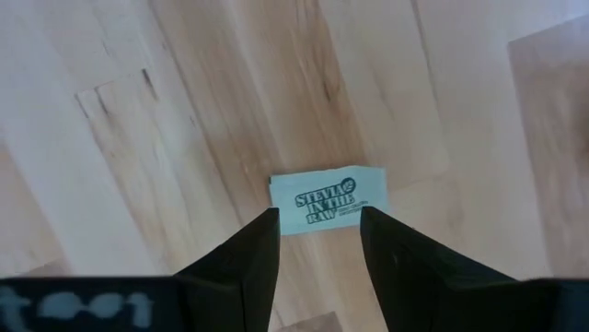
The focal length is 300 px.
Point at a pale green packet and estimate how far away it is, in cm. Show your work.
Position in the image: (319, 197)
Edges: (273, 206), (386, 192)
Size in pixels = √((386 - 273)² + (206 - 192)²) = 114 px
Real size ≈ 6.3 cm
Distance = focal length · real size / size in pixels = 300 · 6.3 / 114 = 16.6 cm
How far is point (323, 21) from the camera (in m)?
0.148
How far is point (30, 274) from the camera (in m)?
0.165
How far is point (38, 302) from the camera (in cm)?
3.5
